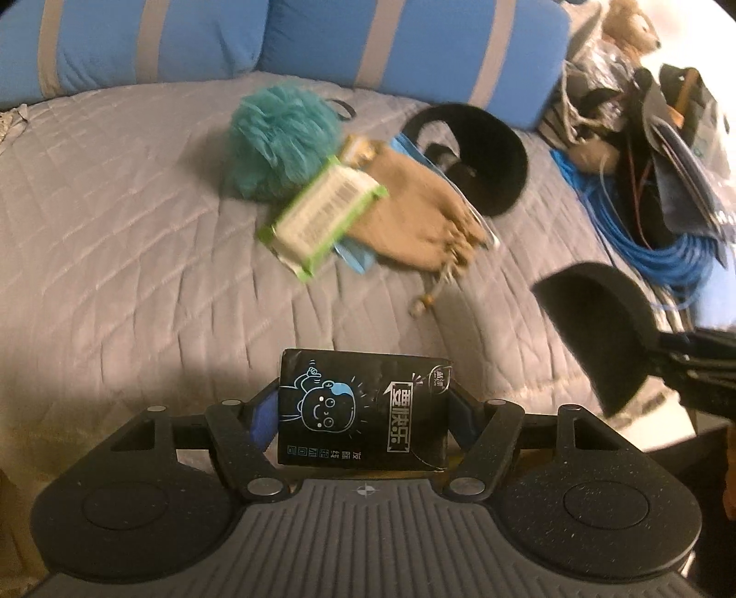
viewer distance to the tan drawstring pouch seen at (414, 221) - 30.4 centimeters
point (197, 391) depth from viewpoint - 21.5 centimeters
distant one of the black tissue pack seen at (364, 410), the teal bath pouf seen at (276, 143) - the teal bath pouf
depth to point (362, 454) - 12.8 centimeters
farther from camera (the green wipes packet seen at (322, 216) vs point (641, 380)) - the green wipes packet seen at (322, 216)
